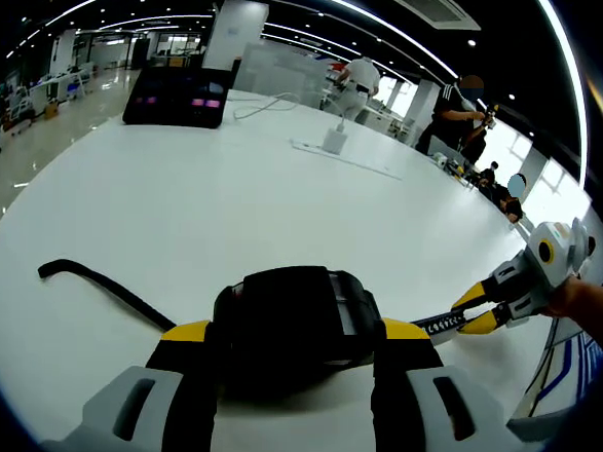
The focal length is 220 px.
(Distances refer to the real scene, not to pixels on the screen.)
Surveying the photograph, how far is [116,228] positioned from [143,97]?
35.4cm

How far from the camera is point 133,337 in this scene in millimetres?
100

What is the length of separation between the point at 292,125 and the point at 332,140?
0.173 metres

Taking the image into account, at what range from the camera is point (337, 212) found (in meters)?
0.297

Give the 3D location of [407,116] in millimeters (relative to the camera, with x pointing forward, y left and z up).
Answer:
(4777, -2833, 2913)

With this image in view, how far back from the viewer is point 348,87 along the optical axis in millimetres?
2140

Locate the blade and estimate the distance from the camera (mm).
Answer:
[440, 323], 157 mm

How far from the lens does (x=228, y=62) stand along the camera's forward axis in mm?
3015

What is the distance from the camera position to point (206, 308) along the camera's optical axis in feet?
0.465

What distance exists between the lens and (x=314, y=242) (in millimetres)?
234

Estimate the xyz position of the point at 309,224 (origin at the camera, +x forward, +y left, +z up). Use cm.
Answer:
(25.5, -1.0, 0.2)

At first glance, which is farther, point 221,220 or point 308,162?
point 308,162

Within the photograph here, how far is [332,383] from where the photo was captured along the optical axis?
0.414ft

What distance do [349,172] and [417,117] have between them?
5.707m

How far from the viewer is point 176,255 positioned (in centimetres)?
16.4

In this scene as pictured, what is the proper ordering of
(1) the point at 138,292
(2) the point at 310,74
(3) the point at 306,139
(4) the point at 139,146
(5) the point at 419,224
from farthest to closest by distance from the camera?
(2) the point at 310,74
(3) the point at 306,139
(5) the point at 419,224
(4) the point at 139,146
(1) the point at 138,292

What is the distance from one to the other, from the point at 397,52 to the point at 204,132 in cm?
572.2

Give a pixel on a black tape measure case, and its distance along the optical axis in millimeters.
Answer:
(297,316), 78 millimeters

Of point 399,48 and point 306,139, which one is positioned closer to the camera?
point 306,139
